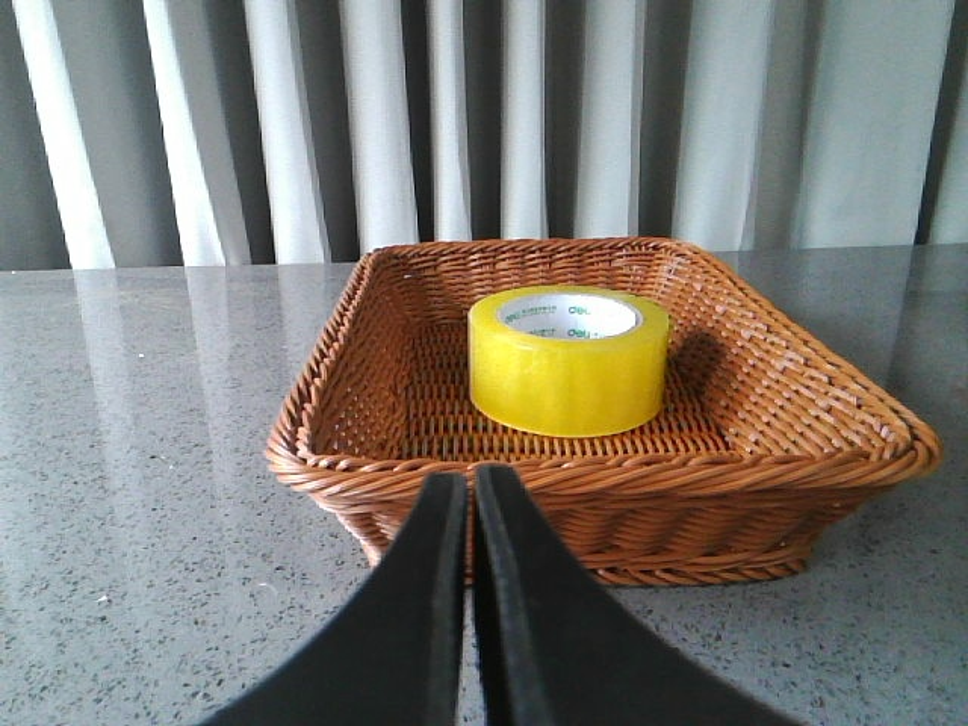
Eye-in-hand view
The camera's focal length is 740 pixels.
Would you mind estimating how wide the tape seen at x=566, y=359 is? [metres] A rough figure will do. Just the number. 0.11
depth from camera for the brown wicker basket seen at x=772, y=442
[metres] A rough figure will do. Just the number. 0.35
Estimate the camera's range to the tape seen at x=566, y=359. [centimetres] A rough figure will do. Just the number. 37
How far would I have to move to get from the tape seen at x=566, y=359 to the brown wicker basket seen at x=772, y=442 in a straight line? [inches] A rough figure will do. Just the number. 4
